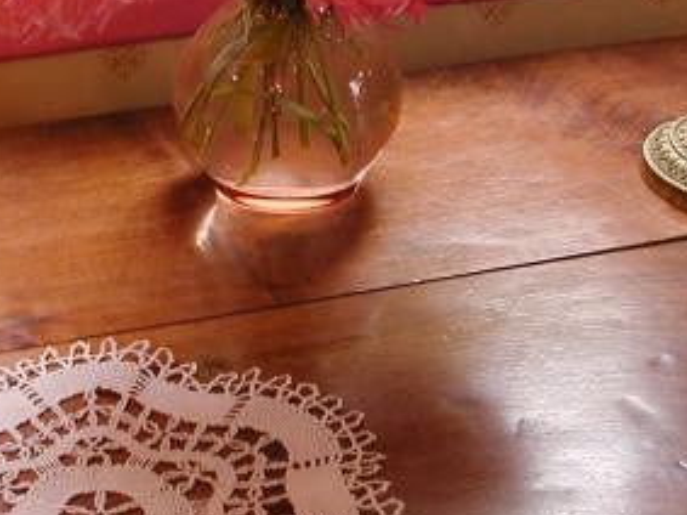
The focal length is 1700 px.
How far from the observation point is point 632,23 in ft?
4.75

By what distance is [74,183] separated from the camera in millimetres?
1194

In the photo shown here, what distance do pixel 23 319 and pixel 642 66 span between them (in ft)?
1.95

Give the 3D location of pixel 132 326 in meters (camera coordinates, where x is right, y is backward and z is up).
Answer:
(-0.13, -1.02, -0.04)

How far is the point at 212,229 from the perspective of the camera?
1132mm

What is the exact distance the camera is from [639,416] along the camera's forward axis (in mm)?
954

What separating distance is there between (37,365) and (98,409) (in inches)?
2.3

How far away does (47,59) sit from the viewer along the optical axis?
129 cm

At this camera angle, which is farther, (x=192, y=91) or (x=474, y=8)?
(x=474, y=8)

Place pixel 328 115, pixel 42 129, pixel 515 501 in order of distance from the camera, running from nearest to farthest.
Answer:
1. pixel 515 501
2. pixel 328 115
3. pixel 42 129

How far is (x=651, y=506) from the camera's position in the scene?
2.89 ft

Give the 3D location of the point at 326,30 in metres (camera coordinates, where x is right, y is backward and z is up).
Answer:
(-0.01, -1.06, 0.14)

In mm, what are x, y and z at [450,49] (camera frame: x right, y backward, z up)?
(87, -1404, 170)

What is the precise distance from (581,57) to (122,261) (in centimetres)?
49

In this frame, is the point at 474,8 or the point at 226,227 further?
the point at 474,8

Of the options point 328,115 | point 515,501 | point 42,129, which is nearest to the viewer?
point 515,501

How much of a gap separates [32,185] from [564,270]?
37cm

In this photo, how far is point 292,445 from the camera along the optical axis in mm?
914

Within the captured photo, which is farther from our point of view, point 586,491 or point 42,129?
point 42,129

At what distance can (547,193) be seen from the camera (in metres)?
1.19

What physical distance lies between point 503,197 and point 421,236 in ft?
0.27

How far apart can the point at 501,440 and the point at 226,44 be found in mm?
318

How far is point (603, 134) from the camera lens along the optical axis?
1.28 metres
